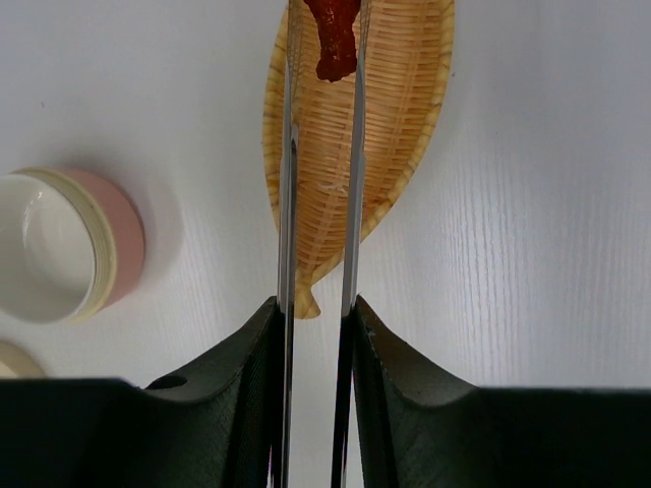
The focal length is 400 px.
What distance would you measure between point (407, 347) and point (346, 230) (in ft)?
0.563

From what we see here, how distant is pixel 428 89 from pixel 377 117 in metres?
0.037

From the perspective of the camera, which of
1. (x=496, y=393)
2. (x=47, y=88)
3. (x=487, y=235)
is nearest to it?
(x=496, y=393)

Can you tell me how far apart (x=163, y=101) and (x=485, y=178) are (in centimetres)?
23.7

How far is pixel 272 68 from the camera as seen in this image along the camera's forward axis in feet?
0.804

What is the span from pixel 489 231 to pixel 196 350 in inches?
9.63

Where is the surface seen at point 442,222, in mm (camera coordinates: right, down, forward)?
(81, -17, 274)

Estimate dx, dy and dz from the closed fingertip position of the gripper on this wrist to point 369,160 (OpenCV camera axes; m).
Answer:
(0.033, -0.078, 0.117)

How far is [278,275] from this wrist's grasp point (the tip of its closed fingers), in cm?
15.4

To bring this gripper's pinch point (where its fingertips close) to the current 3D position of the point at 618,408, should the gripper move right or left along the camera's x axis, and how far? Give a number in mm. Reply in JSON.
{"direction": "right", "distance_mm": 28}

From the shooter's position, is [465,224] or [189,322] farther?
[189,322]

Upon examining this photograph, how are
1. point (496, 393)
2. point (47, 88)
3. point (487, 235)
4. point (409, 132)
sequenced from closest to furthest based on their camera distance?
point (496, 393) < point (409, 132) < point (487, 235) < point (47, 88)

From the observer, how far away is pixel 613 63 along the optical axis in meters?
0.239

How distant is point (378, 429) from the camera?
64 millimetres

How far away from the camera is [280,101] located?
251mm

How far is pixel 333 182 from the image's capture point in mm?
274

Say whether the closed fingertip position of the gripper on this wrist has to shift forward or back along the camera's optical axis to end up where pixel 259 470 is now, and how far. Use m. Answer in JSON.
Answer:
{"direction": "back", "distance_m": 0.065}

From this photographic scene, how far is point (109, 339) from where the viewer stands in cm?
34.1

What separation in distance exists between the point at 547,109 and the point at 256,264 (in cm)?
22.4

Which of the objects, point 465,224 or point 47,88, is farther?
point 47,88

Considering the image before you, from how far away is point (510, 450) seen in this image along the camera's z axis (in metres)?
0.030

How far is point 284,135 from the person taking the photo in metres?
0.257

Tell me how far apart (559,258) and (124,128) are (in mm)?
328

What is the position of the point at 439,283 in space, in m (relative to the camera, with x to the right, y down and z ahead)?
(0.081, 0.025, 0.282)

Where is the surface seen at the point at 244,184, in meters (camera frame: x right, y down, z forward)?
(-0.060, -0.046, 0.294)

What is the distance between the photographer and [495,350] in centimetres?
28.4

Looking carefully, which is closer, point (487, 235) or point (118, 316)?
point (487, 235)
